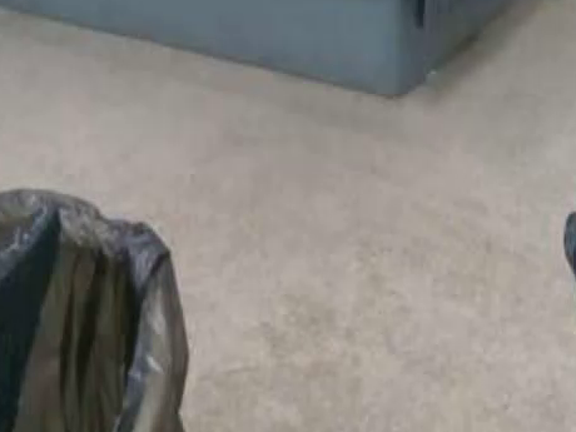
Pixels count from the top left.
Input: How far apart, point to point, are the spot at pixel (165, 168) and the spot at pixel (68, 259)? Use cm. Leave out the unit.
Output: 64.8
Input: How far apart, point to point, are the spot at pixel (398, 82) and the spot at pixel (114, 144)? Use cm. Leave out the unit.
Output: 49.5
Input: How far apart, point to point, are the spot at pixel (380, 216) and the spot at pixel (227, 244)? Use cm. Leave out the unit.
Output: 20.4
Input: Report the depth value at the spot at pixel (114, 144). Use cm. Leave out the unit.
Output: 103.9
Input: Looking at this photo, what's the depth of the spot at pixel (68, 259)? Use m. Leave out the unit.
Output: 0.318
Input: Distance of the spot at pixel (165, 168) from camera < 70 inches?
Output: yep
